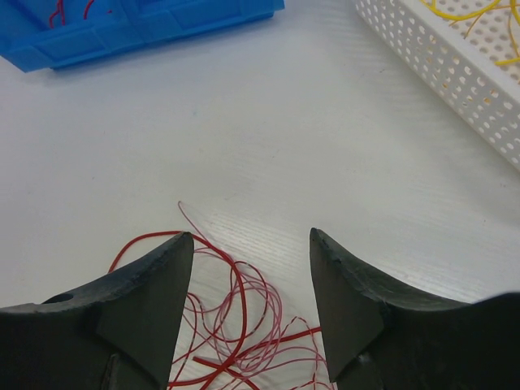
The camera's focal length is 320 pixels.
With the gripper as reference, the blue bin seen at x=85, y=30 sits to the left.
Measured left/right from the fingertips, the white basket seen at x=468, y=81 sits 150 millimeters to the right.
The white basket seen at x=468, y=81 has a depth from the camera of 222 millimeters.
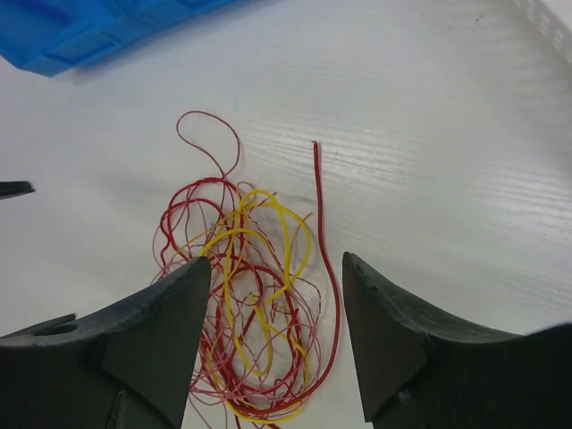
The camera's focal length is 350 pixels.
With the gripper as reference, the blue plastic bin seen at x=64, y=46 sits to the left.
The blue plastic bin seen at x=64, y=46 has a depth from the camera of 317 millimeters.
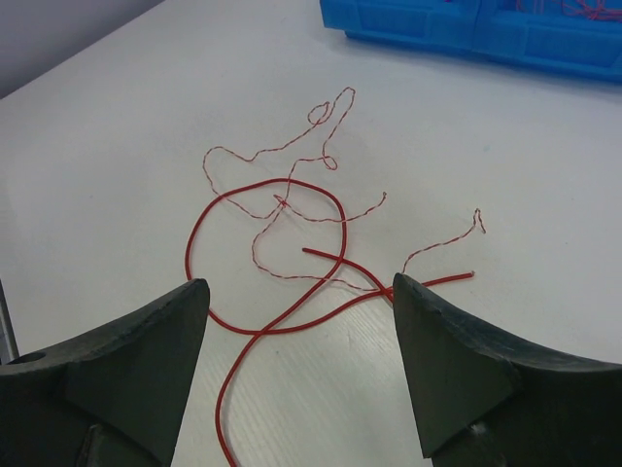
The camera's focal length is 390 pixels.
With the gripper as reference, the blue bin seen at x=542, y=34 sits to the right.
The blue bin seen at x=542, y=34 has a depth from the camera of 302 millimeters.
